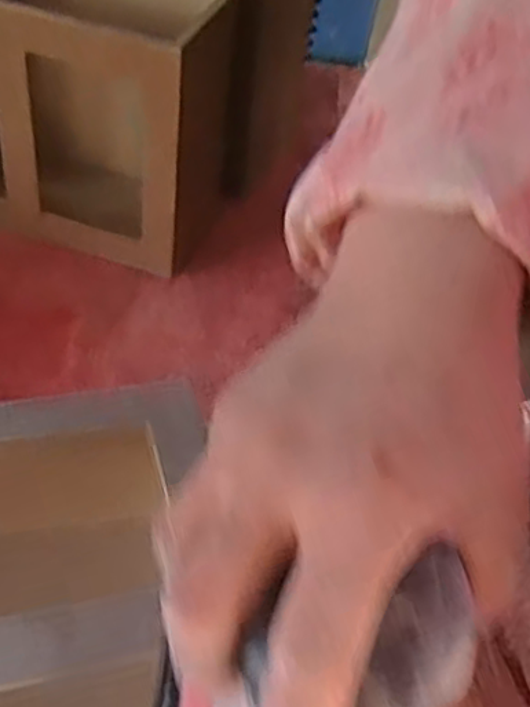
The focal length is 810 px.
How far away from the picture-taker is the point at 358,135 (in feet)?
0.91

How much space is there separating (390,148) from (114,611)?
0.22 m

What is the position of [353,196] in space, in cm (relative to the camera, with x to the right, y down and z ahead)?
(2.8, -5.0, 26.2)

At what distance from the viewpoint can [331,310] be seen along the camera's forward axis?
0.851ft

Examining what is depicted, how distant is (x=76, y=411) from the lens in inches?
16.80

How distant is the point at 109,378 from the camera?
59.5cm

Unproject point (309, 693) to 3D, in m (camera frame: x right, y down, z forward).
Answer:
(0.011, 0.085, 0.201)

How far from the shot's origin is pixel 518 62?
0.874 feet

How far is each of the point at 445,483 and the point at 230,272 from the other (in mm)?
484

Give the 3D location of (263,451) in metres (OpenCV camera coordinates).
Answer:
(-0.001, 0.028, 0.228)

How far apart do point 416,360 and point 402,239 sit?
0.131 feet

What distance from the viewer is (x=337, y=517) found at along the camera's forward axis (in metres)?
0.21

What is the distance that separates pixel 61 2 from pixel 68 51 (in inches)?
4.95

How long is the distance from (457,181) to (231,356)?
37.7 cm

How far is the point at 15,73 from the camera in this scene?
1.976ft

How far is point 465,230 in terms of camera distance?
0.805ft

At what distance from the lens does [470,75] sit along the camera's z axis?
267 millimetres
